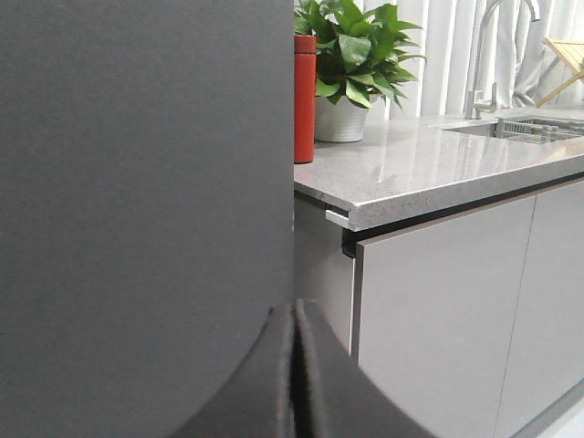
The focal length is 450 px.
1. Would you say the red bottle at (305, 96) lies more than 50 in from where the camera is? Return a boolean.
False
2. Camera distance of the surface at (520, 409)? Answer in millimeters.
Looks like 1167 mm.
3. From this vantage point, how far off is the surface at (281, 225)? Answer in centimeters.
It's about 49.3 cm away.
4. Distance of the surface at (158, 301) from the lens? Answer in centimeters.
Roughly 42.2 cm.
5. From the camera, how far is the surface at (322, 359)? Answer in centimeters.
I'd say 8.5 cm.
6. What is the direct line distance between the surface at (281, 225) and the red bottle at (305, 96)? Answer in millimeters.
My estimate is 416 mm.
